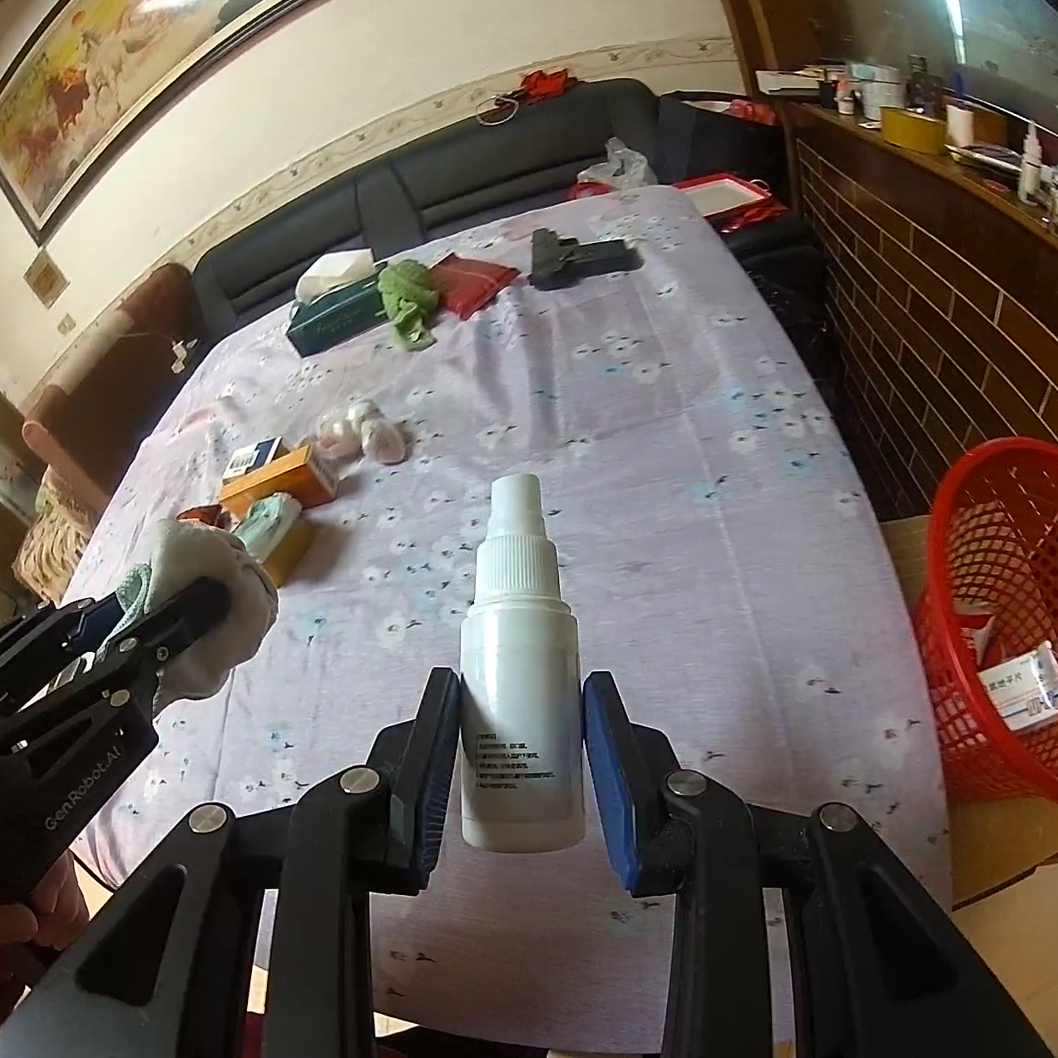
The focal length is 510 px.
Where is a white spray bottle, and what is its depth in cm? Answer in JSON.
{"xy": [523, 789], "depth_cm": 9.9}
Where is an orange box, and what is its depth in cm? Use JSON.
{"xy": [301, 474], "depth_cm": 37.3}
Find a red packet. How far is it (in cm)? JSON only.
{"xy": [467, 282], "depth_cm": 51.8}
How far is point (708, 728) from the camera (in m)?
0.212
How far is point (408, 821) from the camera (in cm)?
6.9
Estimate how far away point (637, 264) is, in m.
0.458
